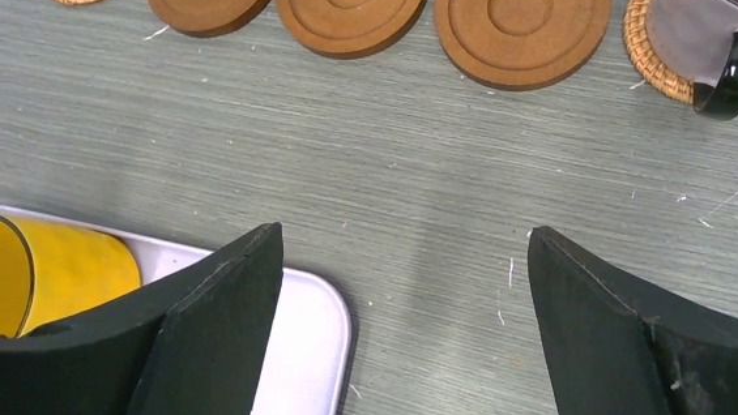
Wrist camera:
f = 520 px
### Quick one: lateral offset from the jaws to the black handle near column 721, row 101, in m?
0.137 m to the right, approximately.

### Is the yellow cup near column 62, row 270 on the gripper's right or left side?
Left, I think.

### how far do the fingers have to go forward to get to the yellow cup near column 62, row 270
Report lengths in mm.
About 54 mm, forward only.

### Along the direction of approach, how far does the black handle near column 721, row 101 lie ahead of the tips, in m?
Approx. 0.085 m.

